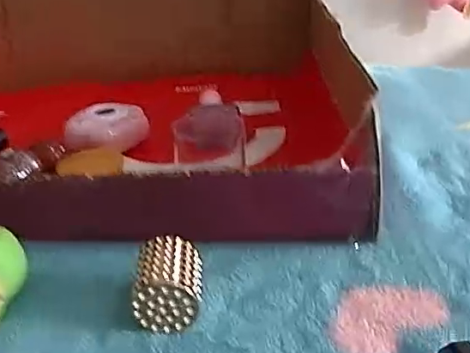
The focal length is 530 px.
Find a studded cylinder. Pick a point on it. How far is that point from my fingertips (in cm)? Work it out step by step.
Where the fingertips would meet: at (215, 341), depth ~ 12.9 cm
Studded cylinder: at (165, 299), depth ~ 18.3 cm
Forward = object depth - fingertip depth = 18.3 - 12.9 = 5.4 cm
Right of the fingertips ~ -1.7 cm
Down from the fingertips ~ 0.0 cm
Straight-line distance = sqrt(forward**2 + right**2 + down**2) = sqrt(5.4**2 + (-1.7)**2 + 0.0**2) = 5.7 cm
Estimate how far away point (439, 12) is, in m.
1.26
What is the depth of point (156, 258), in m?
0.19
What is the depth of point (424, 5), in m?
1.26
